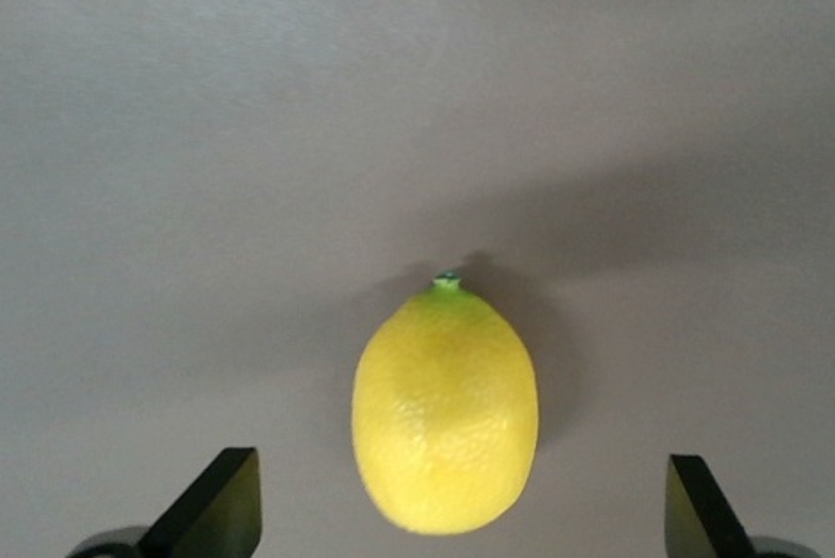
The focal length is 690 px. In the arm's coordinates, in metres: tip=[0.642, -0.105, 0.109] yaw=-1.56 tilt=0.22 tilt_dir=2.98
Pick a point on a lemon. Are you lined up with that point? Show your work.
Lemon: pixel (445, 409)
Spot straight below the gripper: (477, 396)
Gap right in the image: about -0.009 m
Gap up in the image: about -0.003 m
Image right, in the arm's axes = (cos(yaw), sin(yaw)) = (cos(-1.56), sin(-1.56)) = (0.011, -1.000)
Image up, in the arm's axes = (-sin(yaw), cos(yaw)) = (1.000, 0.011)
Move = gap right * image right + gap up * image up = -0.009 * (0.011, -1.000) + (-0.003) * (1.000, 0.011) = (-0.003, 0.009) m
New position = tip + move = (0.642, -0.105) + (-0.003, 0.009) = (0.639, -0.096) m
Length of the move = sqrt((-0.003)^2 + 0.009^2) = 0.009 m
Lined up (within 0.02 m)? 0.009 < 0.02, so yes
